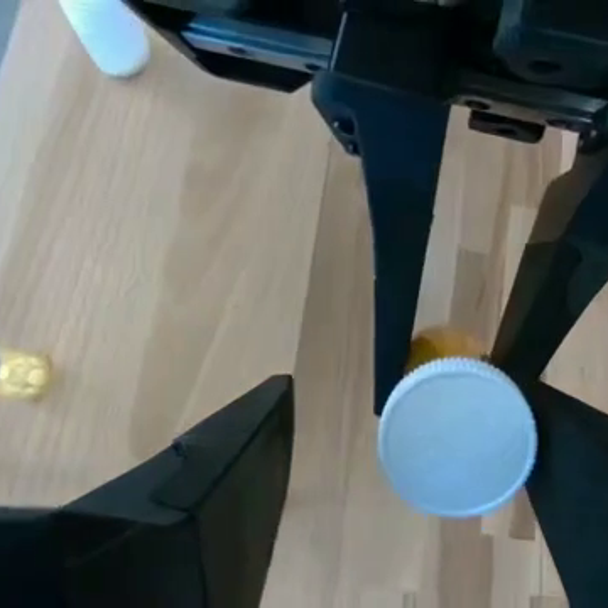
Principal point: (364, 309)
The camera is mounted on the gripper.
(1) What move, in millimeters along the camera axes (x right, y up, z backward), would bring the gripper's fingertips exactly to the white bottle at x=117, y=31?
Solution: (-141, 166, -178)
